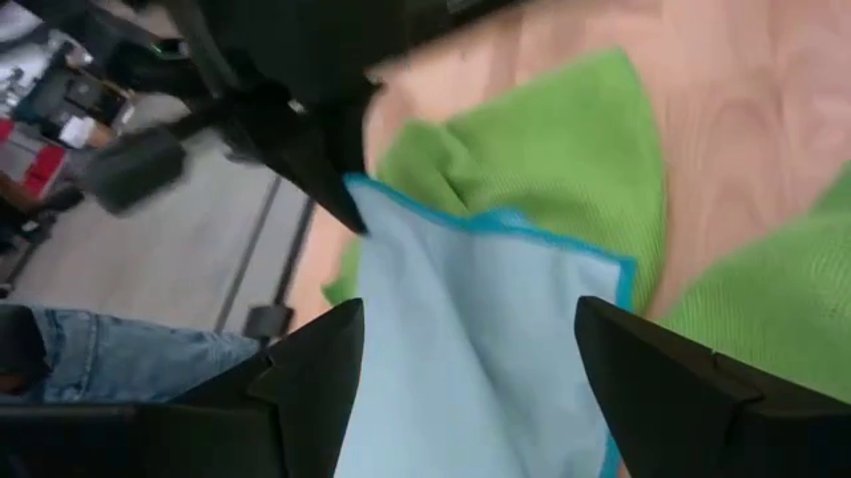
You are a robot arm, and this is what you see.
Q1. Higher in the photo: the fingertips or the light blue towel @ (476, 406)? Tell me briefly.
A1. In the photo, the fingertips appear higher than the light blue towel @ (476, 406).

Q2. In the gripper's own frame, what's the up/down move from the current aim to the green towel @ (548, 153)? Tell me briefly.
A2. Should be 1.8 cm up.

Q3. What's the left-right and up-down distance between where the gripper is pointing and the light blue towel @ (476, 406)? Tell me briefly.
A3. Shift it 1.1 cm right and 8.2 cm down.

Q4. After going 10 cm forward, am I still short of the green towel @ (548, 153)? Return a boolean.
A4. true

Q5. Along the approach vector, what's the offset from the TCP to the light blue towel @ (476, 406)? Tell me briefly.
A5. Approximately 5.9 cm.

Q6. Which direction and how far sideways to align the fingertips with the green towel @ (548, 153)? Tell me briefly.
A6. It's 5.6 cm right.

